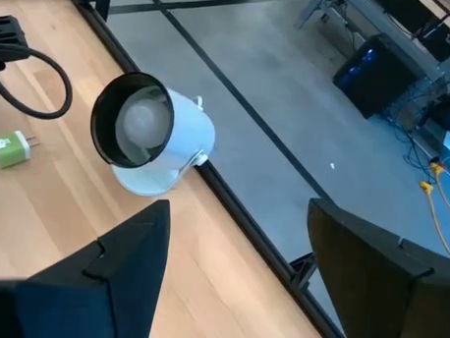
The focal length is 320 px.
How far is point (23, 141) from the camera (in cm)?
40.4
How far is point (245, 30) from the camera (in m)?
2.598
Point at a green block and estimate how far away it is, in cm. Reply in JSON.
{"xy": [10, 147], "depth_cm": 39.4}
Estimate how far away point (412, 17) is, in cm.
251.1
